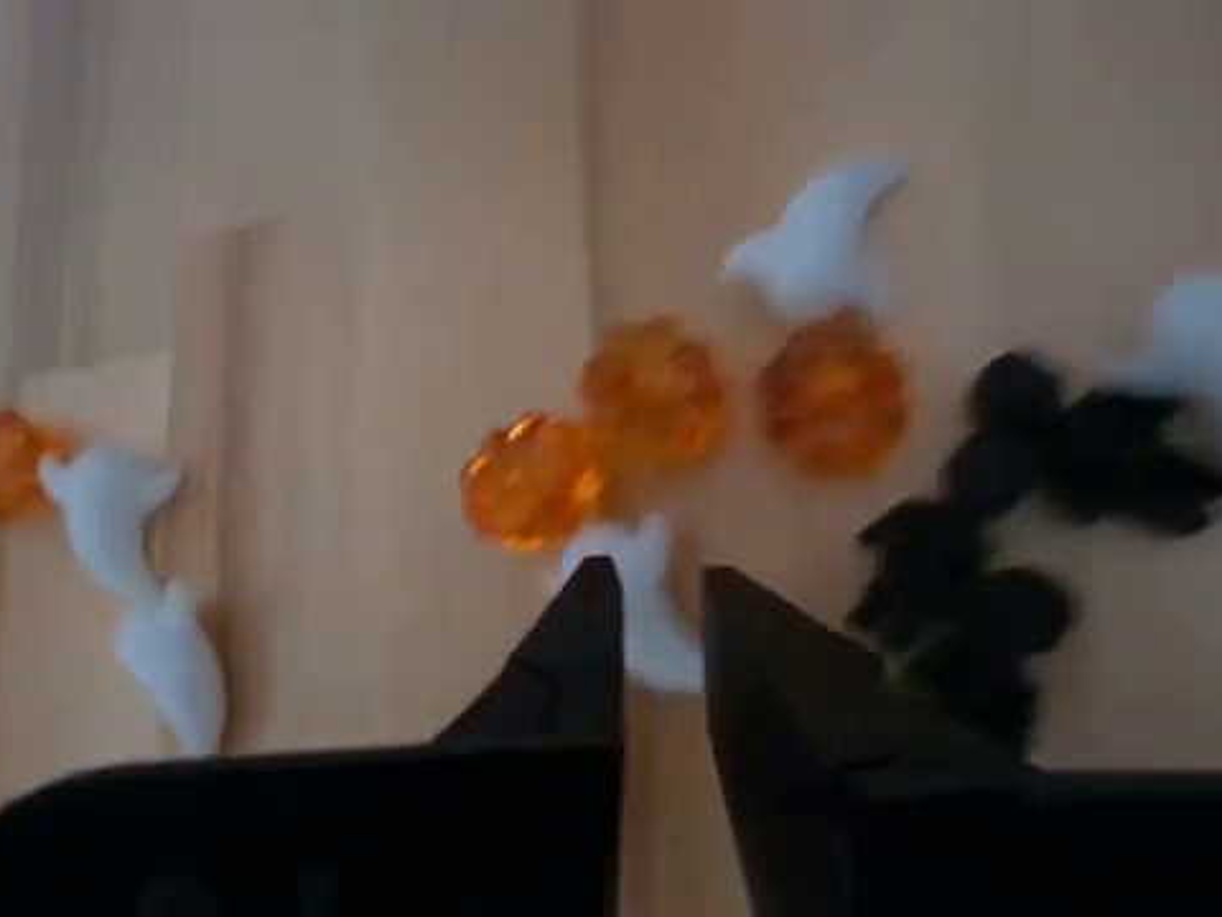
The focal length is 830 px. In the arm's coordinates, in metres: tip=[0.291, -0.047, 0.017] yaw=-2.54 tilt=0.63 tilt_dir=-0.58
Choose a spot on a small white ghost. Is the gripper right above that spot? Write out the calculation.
Small white ghost: at (645, 566)
Spot straight below the gripper: (732, 617)
Offset right in the image ≈ -0.012 m
Offset up in the image ≈ 0.008 m
Image right, in the arm's axes = (cos(yaw), sin(yaw)) = (cos(-2.54), sin(-2.54)) = (-0.824, -0.566)
Image up, in the arm's axes = (-sin(yaw), cos(yaw)) = (0.566, -0.824)
Move = offset right · image right + offset up · image up = -0.012 · (-0.824, -0.566) + 0.008 · (0.566, -0.824) = (0.014, 0.000) m
Target = tip + move = (0.291, -0.047) + (0.014, 0.000) = (0.305, -0.047) m
Length of the move = √(0.014² + 0.000²) = 0.014 m
Lined up (within 0.02 m)? 0.014 < 0.02, so yes
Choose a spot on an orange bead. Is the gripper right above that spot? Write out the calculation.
Orange bead: at (540, 480)
Spot straight below the gripper: (732, 617)
Offset right in the image ≈ -0.028 m
Offset up in the image ≈ 0.021 m
Image right, in the arm's axes = (cos(yaw), sin(yaw)) = (cos(-2.54), sin(-2.54)) = (-0.824, -0.566)
Image up, in the arm's axes = (-sin(yaw), cos(yaw)) = (0.566, -0.824)
Move = offset right · image right + offset up · image up = -0.028 · (-0.824, -0.566) + 0.021 · (0.566, -0.824) = (0.035, -0.001) m
Target = tip + move = (0.291, -0.047) + (0.035, -0.001) = (0.326, -0.048) m
Length of the move = √(0.035² + (-0.001)²) = 0.035 m
Lined up (within 0.02 m)? 0.035 ≥ 0.02, so no
